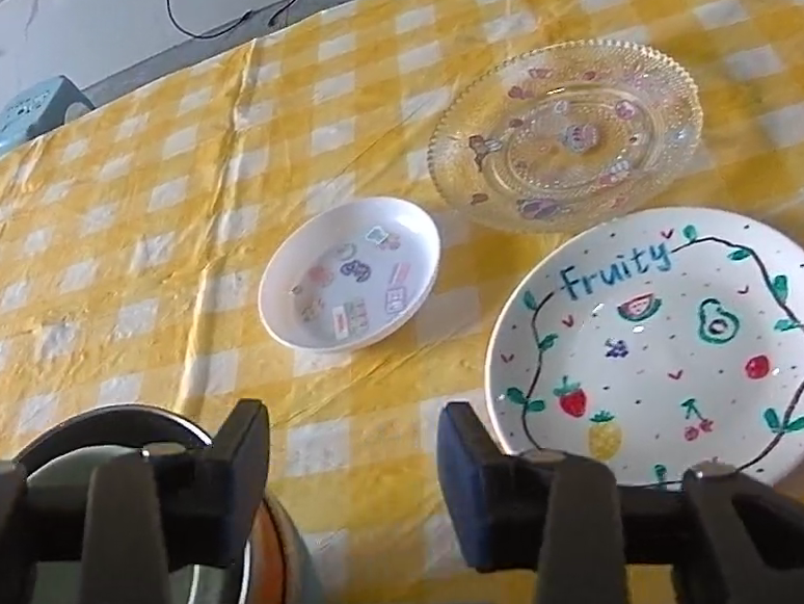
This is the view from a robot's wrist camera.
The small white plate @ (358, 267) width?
About 9.4 centimeters.
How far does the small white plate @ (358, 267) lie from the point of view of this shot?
About 38.5 centimeters.
